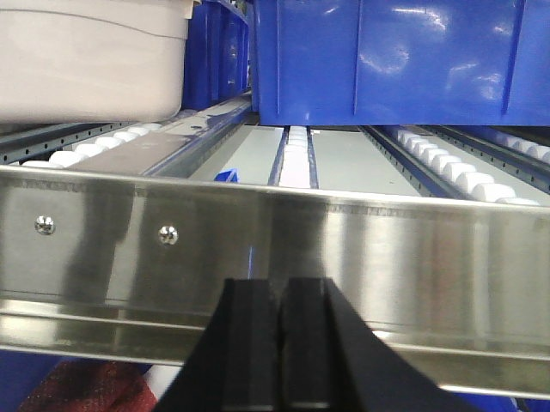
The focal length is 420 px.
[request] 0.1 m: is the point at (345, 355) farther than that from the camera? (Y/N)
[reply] N
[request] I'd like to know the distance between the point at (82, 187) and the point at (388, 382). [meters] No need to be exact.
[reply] As the crow flies, the point at (82, 187) to the point at (388, 382) is 0.16 m.
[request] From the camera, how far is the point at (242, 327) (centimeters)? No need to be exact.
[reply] In camera coordinates, the point at (242, 327) has a depth of 9 cm.
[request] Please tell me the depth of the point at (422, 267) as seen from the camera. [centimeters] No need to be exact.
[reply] Relative to the camera, the point at (422, 267) sits at a depth of 19 cm.
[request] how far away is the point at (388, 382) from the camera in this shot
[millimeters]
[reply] The point at (388, 382) has a depth from the camera of 68 mm.
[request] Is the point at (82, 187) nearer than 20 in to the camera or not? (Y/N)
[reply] Y
